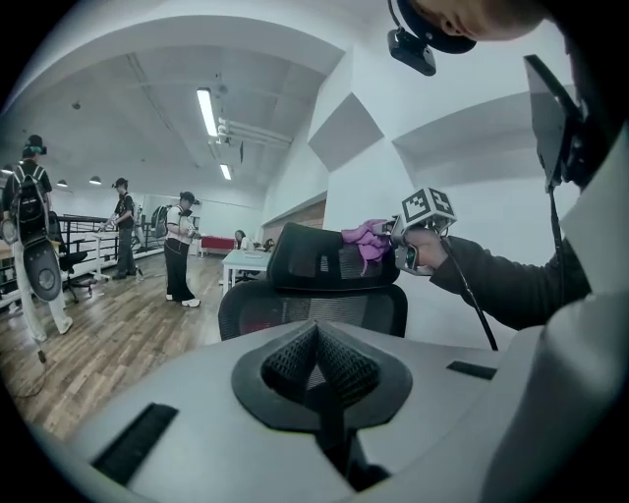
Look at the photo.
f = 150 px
### The chair at 315,308 nearer to the lens than pixel 408,209? Yes or no?
no

### What's the distance to pixel 441,211 from the camera position? Reply in plain English.
Pixel 441,211 sits about 205 mm away.

### depth of the cloth at 368,236
Reply in plain English.
Somewhere near 385 mm.

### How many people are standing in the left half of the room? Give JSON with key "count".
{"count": 3}

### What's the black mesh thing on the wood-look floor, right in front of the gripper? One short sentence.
It's an office chair with a mesh back.

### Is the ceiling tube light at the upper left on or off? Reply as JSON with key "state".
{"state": "on"}

